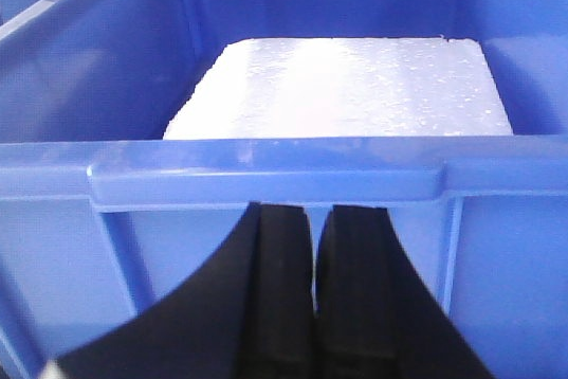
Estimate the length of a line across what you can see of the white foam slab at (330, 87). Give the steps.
Actual size ~ 23.8 cm
Endpoints: (195, 89), (495, 85)
Apparent size = sqrt((495 - 195)**2 + (89 - 85)**2) = 300 px
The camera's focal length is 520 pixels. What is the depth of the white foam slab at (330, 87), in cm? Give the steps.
Depth = focal length * actual size / apparent size = 520 * 23.8 / 300 = 41.3 cm
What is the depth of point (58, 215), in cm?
21.2
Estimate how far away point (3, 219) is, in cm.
21.7
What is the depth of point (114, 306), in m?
0.243
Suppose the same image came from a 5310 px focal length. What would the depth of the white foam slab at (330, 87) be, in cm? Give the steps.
Depth = focal length * actual size / apparent size = 5310 * 23.8 / 300 = 421.3 cm
